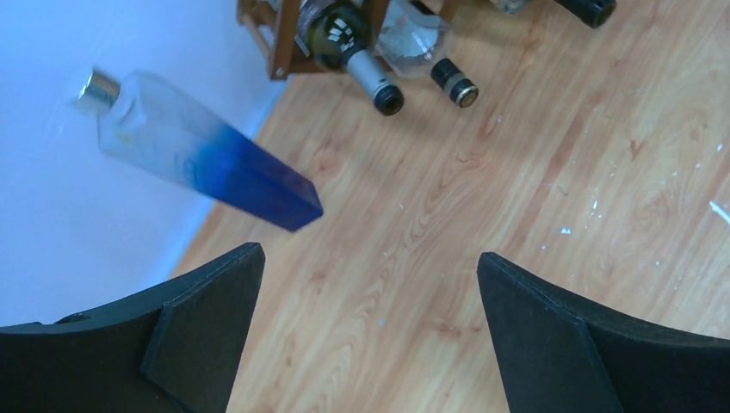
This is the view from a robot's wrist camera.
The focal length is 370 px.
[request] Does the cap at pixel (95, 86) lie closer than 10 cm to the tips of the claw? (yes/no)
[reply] no
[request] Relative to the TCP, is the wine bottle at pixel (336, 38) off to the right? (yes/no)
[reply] no
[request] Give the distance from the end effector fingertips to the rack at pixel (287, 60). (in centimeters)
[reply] 32.3 cm
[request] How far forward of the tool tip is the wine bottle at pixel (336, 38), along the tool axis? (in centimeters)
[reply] 29.2 cm
